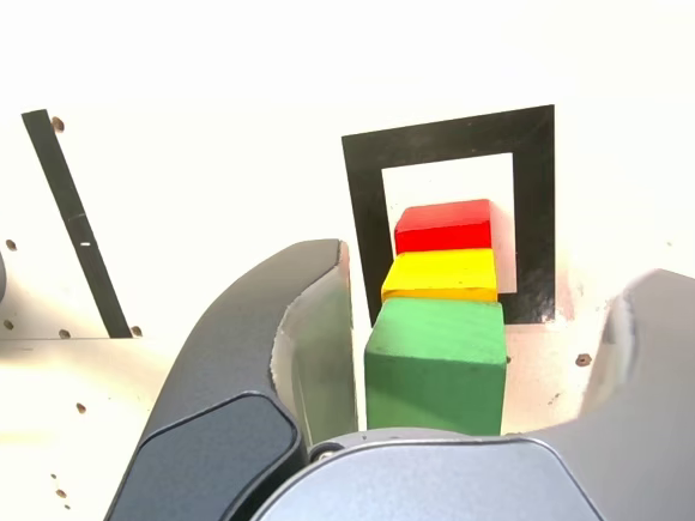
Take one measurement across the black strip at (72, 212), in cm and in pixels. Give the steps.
Physical size ~ 14.9 cm
Edges: (33, 112), (123, 338)
Size in pixels = sqrt((123 - 33)**2 + (338 - 112)**2) = 243 px
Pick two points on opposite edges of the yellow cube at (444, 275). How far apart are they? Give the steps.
Physical size ~ 4.0 cm
Edges: (387, 275), (496, 275)
Size in pixels = 496 - 387 = 109 px
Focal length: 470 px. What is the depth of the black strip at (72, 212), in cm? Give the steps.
Depth = focal length * physical size / size in pixels = 470 * 14.9 / 243 = 28.8 cm
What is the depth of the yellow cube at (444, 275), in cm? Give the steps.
Depth = focal length * physical size / size in pixels = 470 * 4.0 / 109 = 17.2 cm
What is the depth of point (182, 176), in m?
0.26
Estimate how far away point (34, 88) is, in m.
0.26
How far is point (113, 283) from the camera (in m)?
0.30
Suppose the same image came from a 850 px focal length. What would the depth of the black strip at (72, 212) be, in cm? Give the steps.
Depth = focal length * physical size / size in pixels = 850 * 14.9 / 243 = 52.1 cm
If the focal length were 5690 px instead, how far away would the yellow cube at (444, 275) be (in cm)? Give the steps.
Depth = focal length * physical size / size in pixels = 5690 * 4.0 / 109 = 208.8 cm
